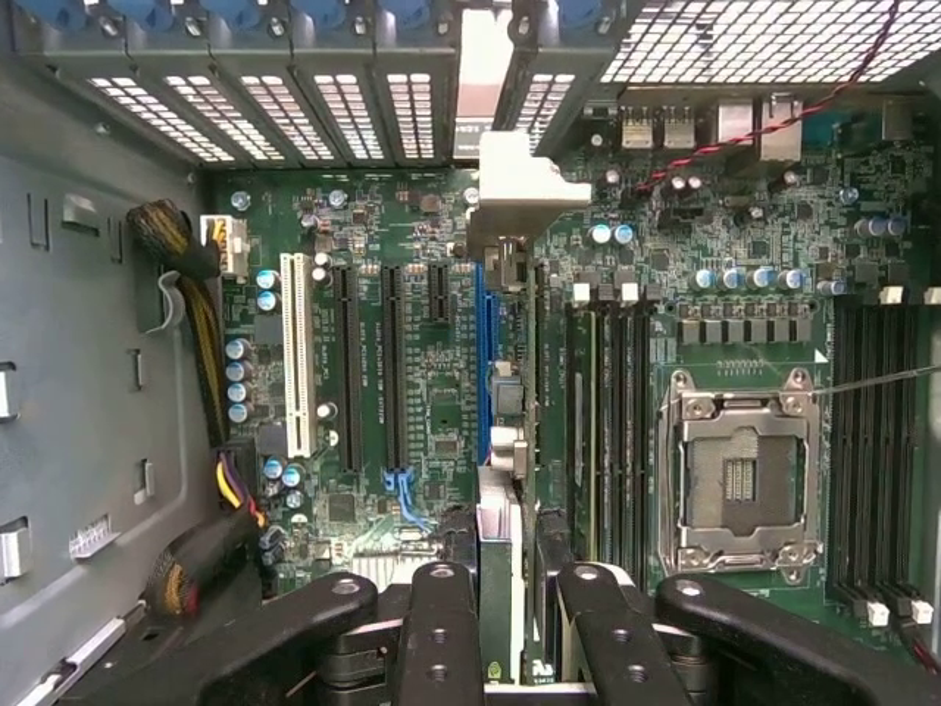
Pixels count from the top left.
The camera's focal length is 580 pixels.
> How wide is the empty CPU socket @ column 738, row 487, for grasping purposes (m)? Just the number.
0.077
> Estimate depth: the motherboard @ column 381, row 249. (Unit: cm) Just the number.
25.3
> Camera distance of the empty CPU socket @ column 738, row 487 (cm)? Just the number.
26.5
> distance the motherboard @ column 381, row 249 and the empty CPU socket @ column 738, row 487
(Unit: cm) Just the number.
19.5
